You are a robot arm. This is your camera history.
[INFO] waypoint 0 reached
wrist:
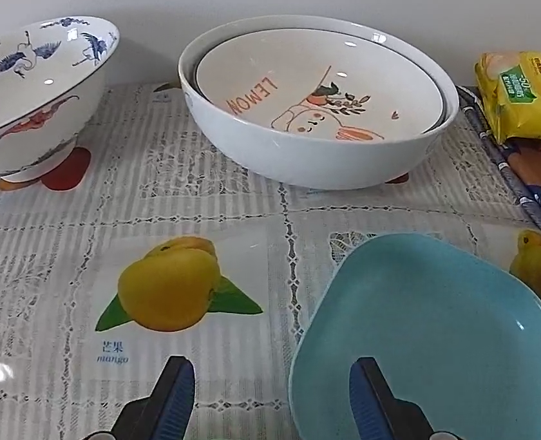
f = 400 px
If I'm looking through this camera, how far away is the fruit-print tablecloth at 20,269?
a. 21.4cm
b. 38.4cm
a
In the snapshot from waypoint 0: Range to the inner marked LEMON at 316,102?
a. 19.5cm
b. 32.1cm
b
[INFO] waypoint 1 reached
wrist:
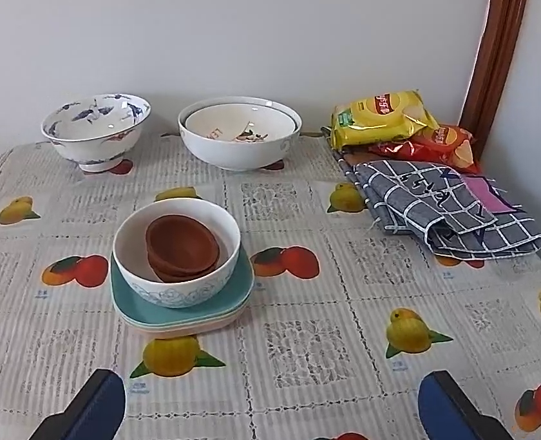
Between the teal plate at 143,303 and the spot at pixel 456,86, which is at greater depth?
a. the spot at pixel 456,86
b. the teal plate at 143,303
a
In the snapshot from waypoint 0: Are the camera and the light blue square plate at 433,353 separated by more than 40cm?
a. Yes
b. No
b
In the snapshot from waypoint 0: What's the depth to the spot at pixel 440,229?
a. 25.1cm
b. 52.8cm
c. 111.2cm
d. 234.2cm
a
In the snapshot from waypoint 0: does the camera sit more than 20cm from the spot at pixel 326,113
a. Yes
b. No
a
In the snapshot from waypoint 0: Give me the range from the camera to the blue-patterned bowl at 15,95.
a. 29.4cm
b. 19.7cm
a
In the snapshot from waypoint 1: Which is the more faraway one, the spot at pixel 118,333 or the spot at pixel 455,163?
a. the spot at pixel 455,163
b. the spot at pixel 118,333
a
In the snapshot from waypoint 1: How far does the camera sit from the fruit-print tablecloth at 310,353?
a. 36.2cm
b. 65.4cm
a
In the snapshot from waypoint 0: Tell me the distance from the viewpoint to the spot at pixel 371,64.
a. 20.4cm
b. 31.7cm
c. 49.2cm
b
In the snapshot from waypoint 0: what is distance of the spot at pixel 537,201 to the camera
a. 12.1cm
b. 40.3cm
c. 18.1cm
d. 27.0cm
d
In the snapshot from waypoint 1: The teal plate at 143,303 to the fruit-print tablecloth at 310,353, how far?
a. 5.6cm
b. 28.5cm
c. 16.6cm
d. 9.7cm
c
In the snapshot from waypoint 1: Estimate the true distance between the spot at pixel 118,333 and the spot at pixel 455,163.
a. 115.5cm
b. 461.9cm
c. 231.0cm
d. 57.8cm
d
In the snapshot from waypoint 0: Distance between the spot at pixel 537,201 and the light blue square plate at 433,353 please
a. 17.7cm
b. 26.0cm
a
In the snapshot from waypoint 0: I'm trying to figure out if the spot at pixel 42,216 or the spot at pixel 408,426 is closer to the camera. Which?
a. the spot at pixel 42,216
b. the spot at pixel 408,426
b
